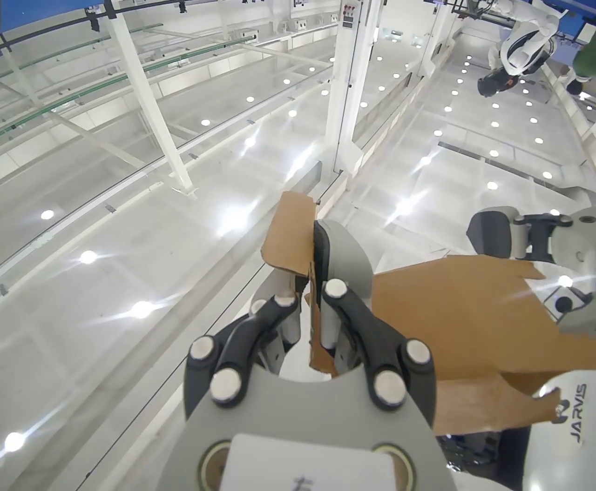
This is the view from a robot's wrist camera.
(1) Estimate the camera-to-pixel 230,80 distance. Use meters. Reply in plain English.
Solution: Pixel 230,80 sits about 6.02 meters away.
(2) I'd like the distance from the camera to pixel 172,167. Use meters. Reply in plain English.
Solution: Looks like 3.64 meters.
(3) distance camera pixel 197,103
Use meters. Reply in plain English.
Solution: Somewhere near 5.36 meters.
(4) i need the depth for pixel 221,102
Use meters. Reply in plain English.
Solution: 5.60 meters, roughly.
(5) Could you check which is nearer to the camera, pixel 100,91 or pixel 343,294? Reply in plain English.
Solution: Pixel 343,294 is closer.
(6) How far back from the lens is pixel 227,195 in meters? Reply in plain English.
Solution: That's 4.71 meters.
